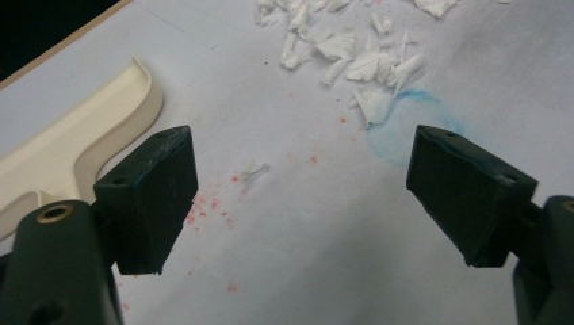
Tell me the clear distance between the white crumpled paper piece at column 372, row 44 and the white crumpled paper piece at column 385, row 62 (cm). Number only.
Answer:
1
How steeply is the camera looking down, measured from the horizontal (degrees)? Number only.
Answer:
53
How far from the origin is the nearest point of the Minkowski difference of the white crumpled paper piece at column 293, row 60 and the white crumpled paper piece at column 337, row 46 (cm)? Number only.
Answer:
1
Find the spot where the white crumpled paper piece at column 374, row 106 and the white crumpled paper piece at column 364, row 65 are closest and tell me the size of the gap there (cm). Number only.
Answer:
1
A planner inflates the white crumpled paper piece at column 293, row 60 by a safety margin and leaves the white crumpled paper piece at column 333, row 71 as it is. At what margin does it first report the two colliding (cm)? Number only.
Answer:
2
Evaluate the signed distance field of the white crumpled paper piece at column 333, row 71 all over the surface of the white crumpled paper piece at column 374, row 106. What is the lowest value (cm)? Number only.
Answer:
2
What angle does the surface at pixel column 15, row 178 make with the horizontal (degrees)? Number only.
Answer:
4
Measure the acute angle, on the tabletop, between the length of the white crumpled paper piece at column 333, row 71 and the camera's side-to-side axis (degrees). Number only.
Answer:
52
